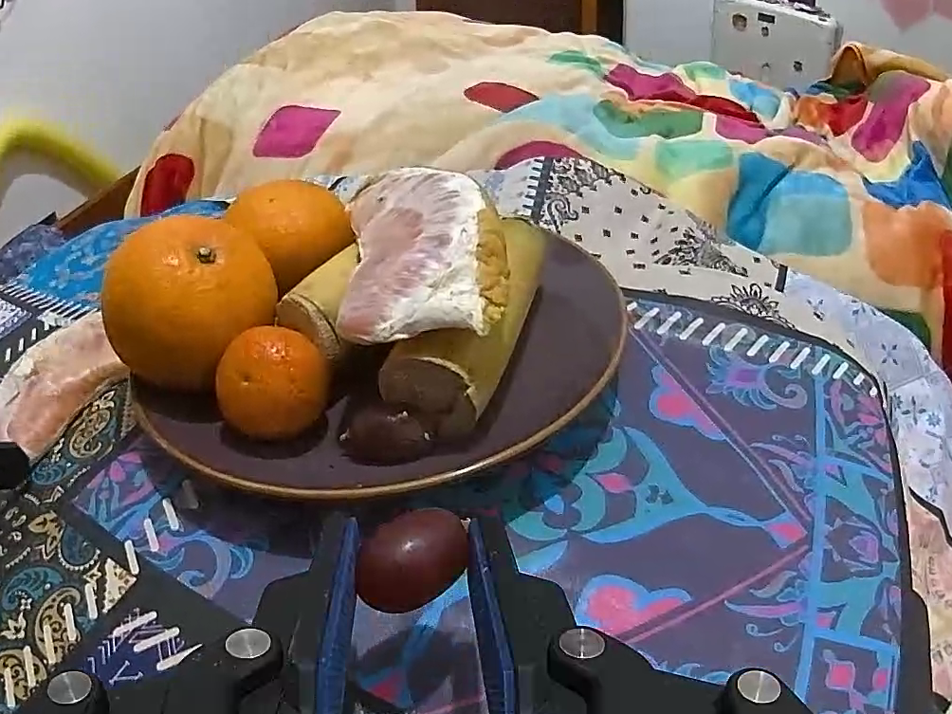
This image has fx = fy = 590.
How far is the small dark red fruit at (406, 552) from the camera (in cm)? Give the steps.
True size ~ 1.8 cm
Opposite edges: (391, 521), (431, 600)
Apparent size = sqrt((431 - 391)**2 + (600 - 521)**2) = 89 px
Depth = focal length * true size / apparent size = 590 * 1.8 / 89 = 11.9 cm
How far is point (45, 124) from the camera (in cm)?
107.5
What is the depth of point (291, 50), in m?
0.698
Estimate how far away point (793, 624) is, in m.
0.128
